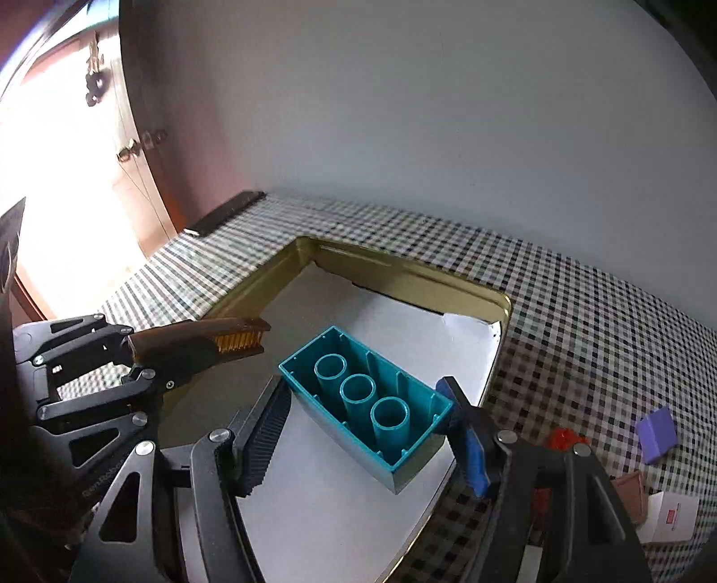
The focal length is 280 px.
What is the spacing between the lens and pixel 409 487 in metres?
0.13

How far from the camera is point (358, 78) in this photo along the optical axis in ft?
0.88

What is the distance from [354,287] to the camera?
0.25 m

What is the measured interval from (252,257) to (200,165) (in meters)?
0.51

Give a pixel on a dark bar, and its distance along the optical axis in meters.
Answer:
(225, 212), 0.422 meters

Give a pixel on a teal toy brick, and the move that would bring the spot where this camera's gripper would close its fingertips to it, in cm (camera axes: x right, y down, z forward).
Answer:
(367, 404), offset (0.1, -0.6, -4.5)

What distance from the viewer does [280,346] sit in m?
0.21

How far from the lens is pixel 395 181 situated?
0.36 meters

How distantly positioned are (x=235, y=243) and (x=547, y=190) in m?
0.41

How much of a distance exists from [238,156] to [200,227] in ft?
0.69

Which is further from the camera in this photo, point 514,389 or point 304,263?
point 304,263

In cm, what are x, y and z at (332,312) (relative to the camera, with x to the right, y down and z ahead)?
(-2.4, 0.4, 23.0)

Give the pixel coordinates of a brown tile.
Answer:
(632,494)

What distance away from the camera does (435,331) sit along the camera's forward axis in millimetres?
206

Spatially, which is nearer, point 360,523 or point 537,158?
point 360,523

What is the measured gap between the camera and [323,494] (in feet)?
0.43

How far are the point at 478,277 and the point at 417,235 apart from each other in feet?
0.32

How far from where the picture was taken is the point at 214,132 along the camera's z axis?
46.9 centimetres

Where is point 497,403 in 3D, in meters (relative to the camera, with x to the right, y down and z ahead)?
(0.093, 0.065, 0.162)

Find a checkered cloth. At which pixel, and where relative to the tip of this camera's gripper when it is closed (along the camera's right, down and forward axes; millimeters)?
[583, 324], offset (206, -21, 65)

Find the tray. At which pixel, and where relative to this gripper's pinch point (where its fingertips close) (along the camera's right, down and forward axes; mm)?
(403, 276), offset (33, -61, 84)

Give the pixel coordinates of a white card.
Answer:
[672, 516]
